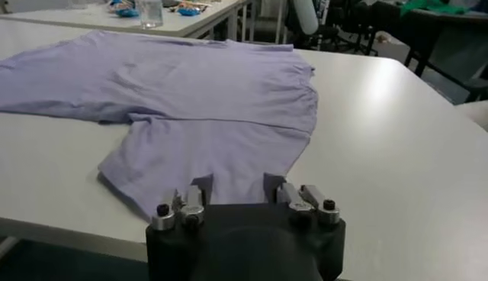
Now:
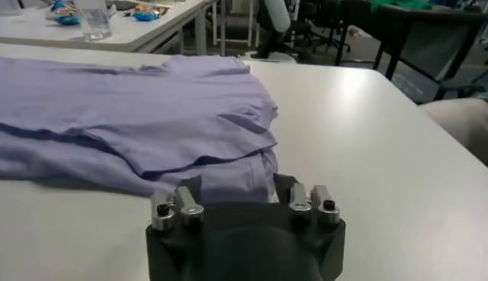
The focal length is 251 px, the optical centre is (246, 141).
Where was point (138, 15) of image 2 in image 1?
[182, 11]
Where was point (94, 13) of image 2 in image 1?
[153, 6]
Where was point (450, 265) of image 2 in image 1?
[428, 166]
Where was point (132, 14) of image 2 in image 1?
[176, 10]
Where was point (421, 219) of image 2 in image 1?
[413, 144]
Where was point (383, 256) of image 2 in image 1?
[380, 159]
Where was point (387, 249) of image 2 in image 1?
[384, 156]
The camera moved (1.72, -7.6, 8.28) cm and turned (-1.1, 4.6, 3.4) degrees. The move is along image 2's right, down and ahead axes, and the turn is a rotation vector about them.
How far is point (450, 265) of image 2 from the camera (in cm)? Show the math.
Same point in image 1: (428, 166)
Lens distortion: small
With the camera's turn undone = (428, 166) rotated by (1.1, -4.6, -3.4) degrees = (400, 150)
Disparity in y = 150 - 265 = -115 px
Pixels from centre = 150 - 141 = 9 px
Depth = (focal length * move down - pixels from centre * move ahead) / disparity = (251 * (-7.6) - 9 * 8.28) / (-115) = (-1907.6 - 74.52) / (-115) = -1982.12 / (-115) = 17.2 cm
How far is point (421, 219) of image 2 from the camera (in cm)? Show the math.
Same point in image 1: (413, 144)
Lens distortion: small
With the camera's turn undone = (413, 144) rotated by (1.1, -4.6, -3.4) degrees = (385, 130)
Disparity in y = 130 - 219 = -89 px
Pixels from centre = 130 - 141 = -11 px
Depth = (focal length * move down - pixels from centre * move ahead) / disparity = (251 * (-7.6) - (-11) * 8.28) / (-89) = (-1907.6 - (-91.08)) / (-89) = -1816.52 / (-89) = 20.4 cm
